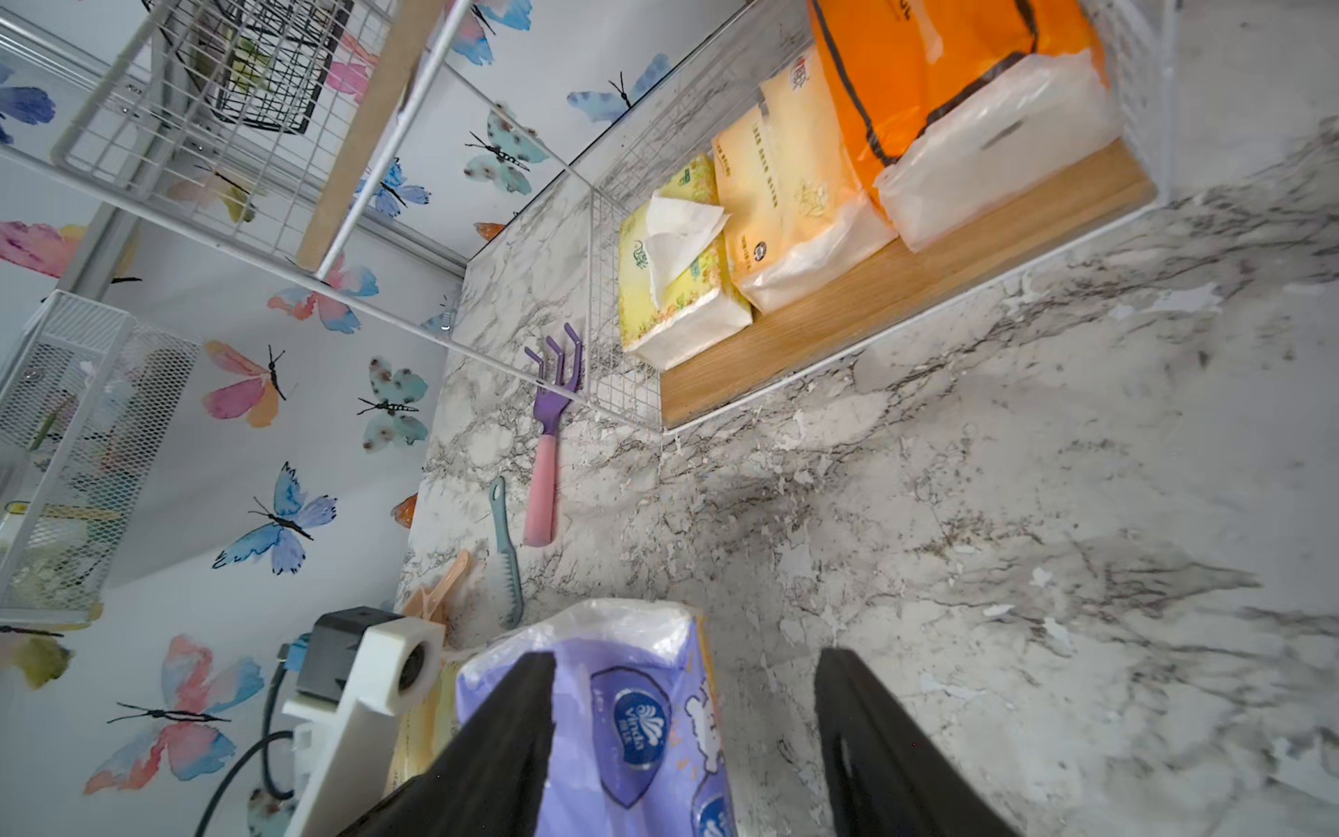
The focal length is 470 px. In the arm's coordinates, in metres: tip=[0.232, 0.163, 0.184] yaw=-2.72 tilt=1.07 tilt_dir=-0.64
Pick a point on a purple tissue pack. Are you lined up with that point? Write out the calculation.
Purple tissue pack: at (634, 762)
Spot straight below the gripper: (932, 659)
Error right in the image ≈ -0.068 m
Error up in the image ≈ -0.030 m
Image right, in the arm's axes = (cos(yaw), sin(yaw)) = (cos(-2.72), sin(-2.72)) = (-0.912, -0.409)
Image up, in the arm's axes = (-sin(yaw), cos(yaw)) = (0.409, -0.912)
Move = error right × image right + error up × image up = -0.068 × (-0.912, -0.409) + (-0.030) × (0.409, -0.912) = (0.050, 0.055) m
Goal = tip + move = (0.232, 0.163) + (0.050, 0.055) = (0.282, 0.218) m
Distance to move = √(0.050² + 0.055²) = 0.074 m
Lined up (within 0.02 m)? 0.074 ≥ 0.02, so no
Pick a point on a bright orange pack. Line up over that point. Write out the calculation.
Bright orange pack: at (909, 56)
Spot straight below the gripper: (932, 659)
Error right in the image ≈ 0.060 m, ignoring height (the point only appears left of the landing spot because of the viewpoint)
Error up in the image ≈ 0.233 m
Image right, in the arm's axes = (cos(yaw), sin(yaw)) = (cos(-2.72), sin(-2.72)) = (-0.912, -0.409)
Image up, in the arm's axes = (-sin(yaw), cos(yaw)) = (0.409, -0.912)
Move = error right × image right + error up × image up = 0.060 × (-0.912, -0.409) + 0.233 × (0.409, -0.912) = (0.041, -0.237) m
Goal = tip + move = (0.232, 0.163) + (0.041, -0.237) = (0.273, -0.074) m
Distance to move = √(0.041² + (-0.237)²) = 0.241 m
Lined up before moving (within 0.02 m)? 0.241 ≥ 0.02, so no
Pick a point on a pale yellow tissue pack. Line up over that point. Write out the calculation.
Pale yellow tissue pack: at (792, 196)
Spot straight below the gripper: (932, 659)
Error right in the image ≈ -0.014 m
Error up in the image ≈ 0.228 m
Image right, in the arm's axes = (cos(yaw), sin(yaw)) = (cos(-2.72), sin(-2.72)) = (-0.912, -0.409)
Image up, in the arm's axes = (-sin(yaw), cos(yaw)) = (0.409, -0.912)
Move = error right × image right + error up × image up = -0.014 × (-0.912, -0.409) + 0.228 × (0.409, -0.912) = (0.106, -0.202) m
Goal = tip + move = (0.232, 0.163) + (0.106, -0.202) = (0.338, -0.039) m
Distance to move = √(0.106² + (-0.202)²) = 0.228 m
Lined up before moving (within 0.02 m)? 0.228 ≥ 0.02, so no
